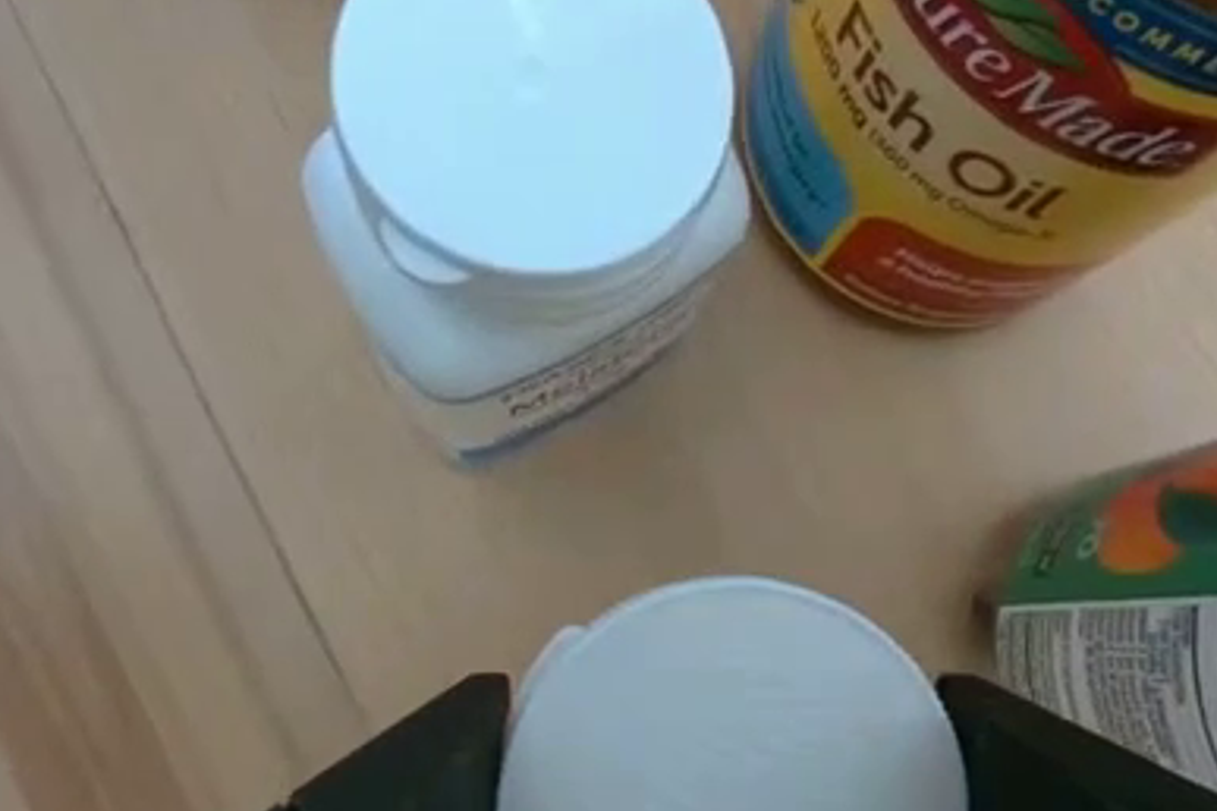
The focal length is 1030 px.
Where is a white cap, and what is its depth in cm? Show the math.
Pixel: (529, 77)
Endpoints: (334, 121), (727, 121)
Size in the image = 727 − 334 = 393 px
Physical size ≈ 3.8 cm
Depth = focal length × physical size / size in the image = 1030 × 3.8 / 393 = 10.0 cm
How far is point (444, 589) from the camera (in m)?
0.176
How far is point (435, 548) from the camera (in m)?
0.176
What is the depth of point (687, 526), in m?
0.181
